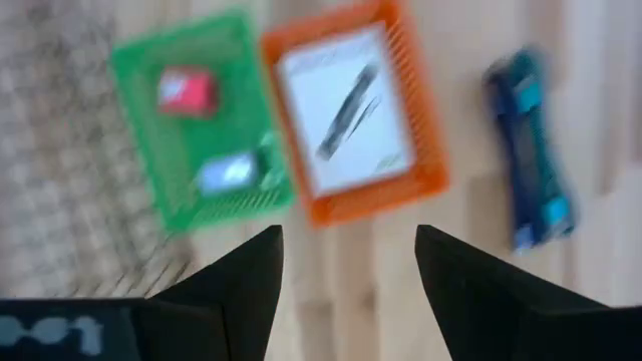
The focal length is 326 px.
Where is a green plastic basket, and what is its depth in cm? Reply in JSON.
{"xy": [195, 119], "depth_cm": 30.9}
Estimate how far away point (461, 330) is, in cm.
7.9
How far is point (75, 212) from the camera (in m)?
0.332
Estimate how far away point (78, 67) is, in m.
0.309
